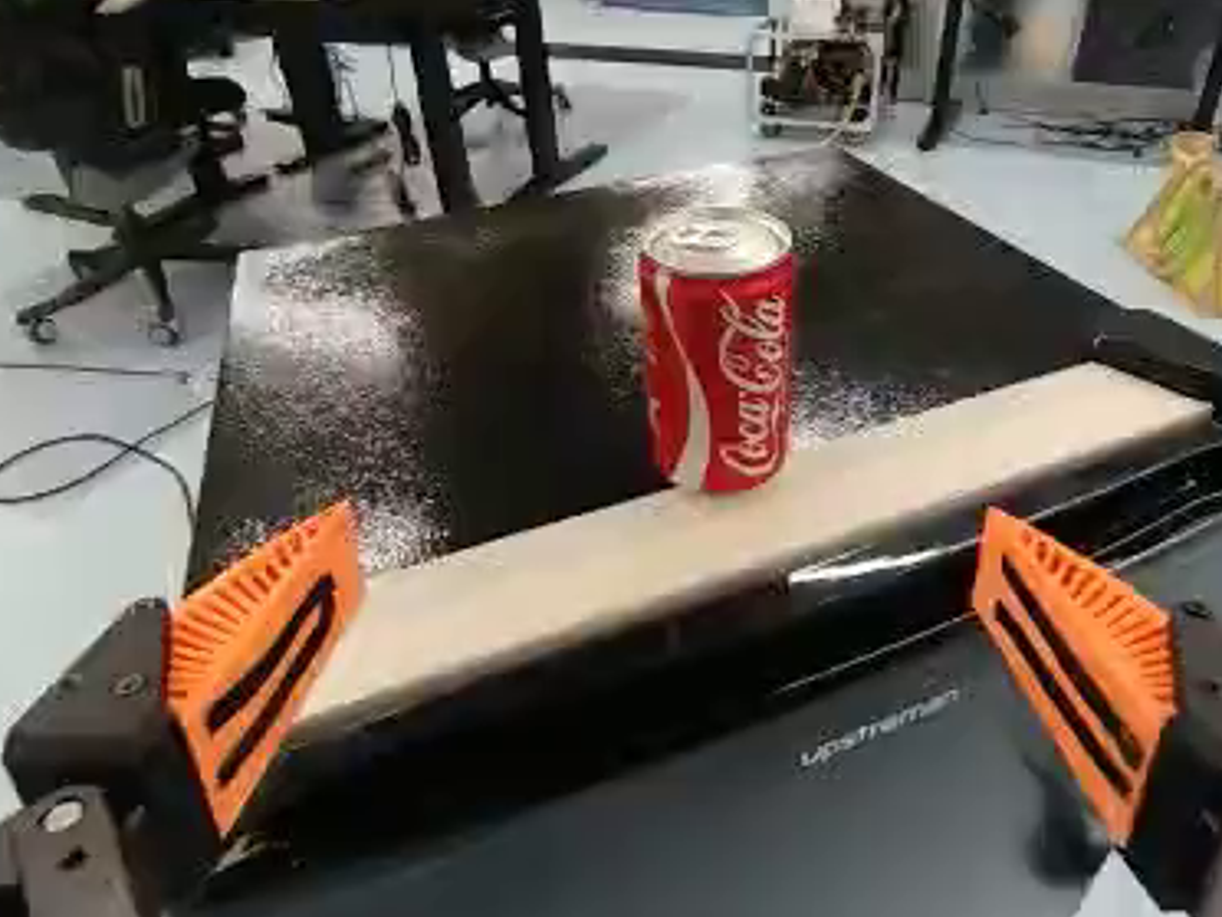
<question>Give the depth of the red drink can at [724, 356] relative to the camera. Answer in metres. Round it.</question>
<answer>0.28 metres</answer>
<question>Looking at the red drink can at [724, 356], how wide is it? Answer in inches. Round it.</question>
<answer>2 inches</answer>
